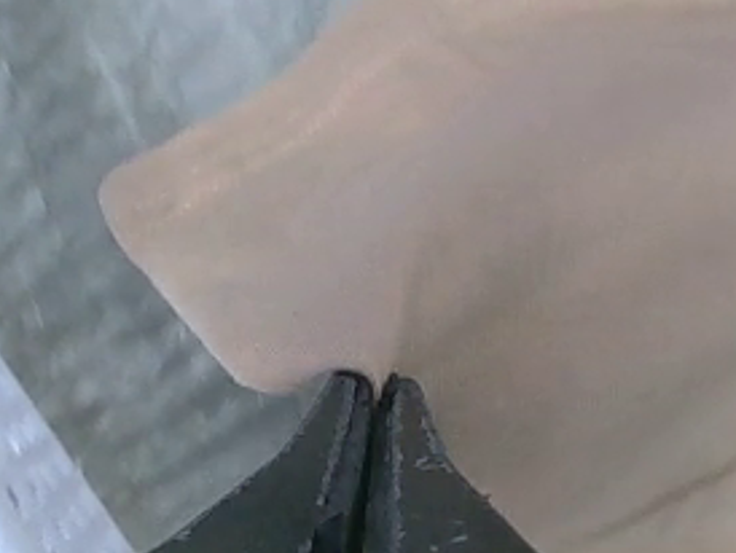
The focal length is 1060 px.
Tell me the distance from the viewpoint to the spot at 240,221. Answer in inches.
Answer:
9.3 inches, roughly.
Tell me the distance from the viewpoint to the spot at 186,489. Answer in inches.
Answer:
9.9 inches, roughly.
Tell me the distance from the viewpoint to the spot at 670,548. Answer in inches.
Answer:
9.3 inches, roughly.
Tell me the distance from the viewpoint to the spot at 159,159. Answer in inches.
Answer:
9.5 inches, roughly.
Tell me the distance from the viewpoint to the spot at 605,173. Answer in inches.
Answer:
8.8 inches, roughly.
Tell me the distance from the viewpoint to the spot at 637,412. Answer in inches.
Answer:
9.0 inches, roughly.
